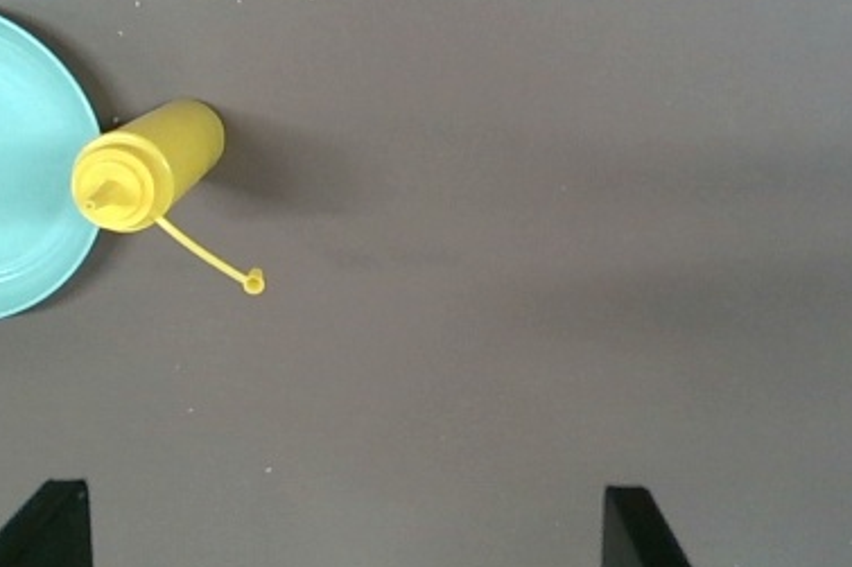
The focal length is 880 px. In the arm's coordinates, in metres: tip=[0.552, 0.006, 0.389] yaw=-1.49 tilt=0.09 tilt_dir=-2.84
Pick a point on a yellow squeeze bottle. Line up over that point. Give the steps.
Yellow squeeze bottle: at (132, 172)
Where the gripper would land: (376, 156)
Gap right in the picture ≈ -0.107 m
Gap up in the picture ≈ 0.020 m
Picture right, in the arm's axes = (cos(yaw), sin(yaw)) = (cos(-1.49), sin(-1.49)) = (0.081, -0.997)
Picture up, in the arm's axes = (-sin(yaw), cos(yaw)) = (0.997, 0.081)
Move = gap right × picture right + gap up × picture up = -0.107 × (0.081, -0.997) + 0.020 × (0.997, 0.081) = (0.011, 0.108) m
New position = tip + move = (0.552, 0.006) + (0.011, 0.108) = (0.563, 0.114) m
Length of the move = √(0.011² + 0.108²) = 0.109 m
Already lined up (within 0.02 m)? 0.109 ≥ 0.02, so no
